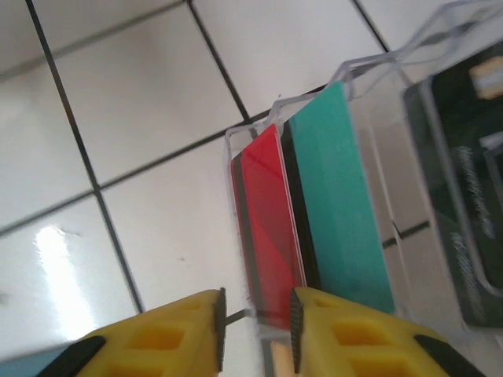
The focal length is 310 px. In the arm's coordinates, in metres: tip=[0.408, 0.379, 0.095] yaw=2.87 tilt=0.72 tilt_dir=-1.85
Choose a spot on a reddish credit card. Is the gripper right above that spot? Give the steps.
Reddish credit card: pixel (269, 239)
Going straight down, the gripper lands at: (257, 293)
Offset right in the image ≈ 0.007 m
Offset up in the image ≈ 0.025 m
Image right, in the arm's axes = (cos(yaw), sin(yaw)) = (cos(2.87), sin(2.87)) = (-0.963, 0.268)
Image up, in the arm's axes = (-sin(yaw), cos(yaw)) = (-0.268, -0.963)
Move = offset right · image right + offset up · image up = 0.007 · (-0.963, 0.268) + 0.025 · (-0.268, -0.963) = (-0.013, -0.022) m
Target = tip + move = (0.408, 0.379) + (-0.013, -0.022) = (0.395, 0.357) m
Distance to move = √((-0.013)² + (-0.022)²) = 0.026 m
Lined up (within 0.02 m)? 0.026 ≥ 0.02, so no
